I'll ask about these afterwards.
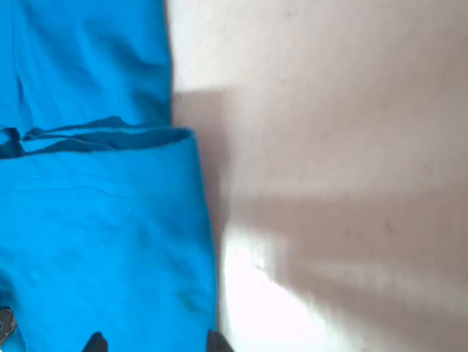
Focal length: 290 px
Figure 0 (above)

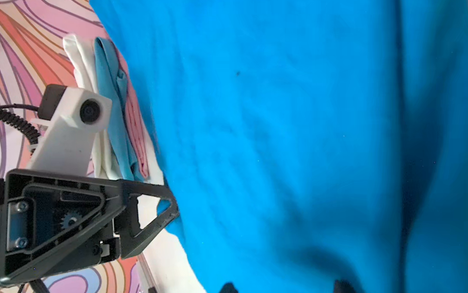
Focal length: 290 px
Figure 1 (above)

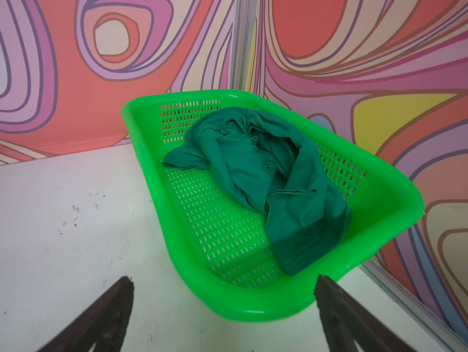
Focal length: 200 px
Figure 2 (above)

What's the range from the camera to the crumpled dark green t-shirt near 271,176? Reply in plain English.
The distance between the camera and the crumpled dark green t-shirt near 271,176 comes out to 11.4 in.
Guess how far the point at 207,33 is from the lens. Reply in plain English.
Looking through the camera, the point at 207,33 is about 16.4 in away.
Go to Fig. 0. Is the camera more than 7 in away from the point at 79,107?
No.
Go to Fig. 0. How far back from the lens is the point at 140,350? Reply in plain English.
Measured from the camera, the point at 140,350 is 5.6 in away.
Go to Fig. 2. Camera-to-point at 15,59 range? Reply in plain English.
As far as I can tell, the point at 15,59 is 11.4 in from the camera.
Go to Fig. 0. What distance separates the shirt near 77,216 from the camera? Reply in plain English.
The distance from the camera to the shirt near 77,216 is 5.1 in.
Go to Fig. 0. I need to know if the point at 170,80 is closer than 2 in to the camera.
No.
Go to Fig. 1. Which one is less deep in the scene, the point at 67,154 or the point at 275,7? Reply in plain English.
In the depth comparison of the point at 67,154 and the point at 275,7, the closer one is the point at 275,7.
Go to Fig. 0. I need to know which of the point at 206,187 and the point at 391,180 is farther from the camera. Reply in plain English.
Between the point at 206,187 and the point at 391,180, the more distant from the lens is the point at 206,187.
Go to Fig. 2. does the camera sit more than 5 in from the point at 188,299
Yes.
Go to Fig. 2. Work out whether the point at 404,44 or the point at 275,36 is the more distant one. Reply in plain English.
Between the point at 404,44 and the point at 275,36, the one lying at greater depth is the point at 275,36.
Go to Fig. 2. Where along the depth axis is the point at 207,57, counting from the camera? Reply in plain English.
The point at 207,57 sits 17.5 in from the camera.
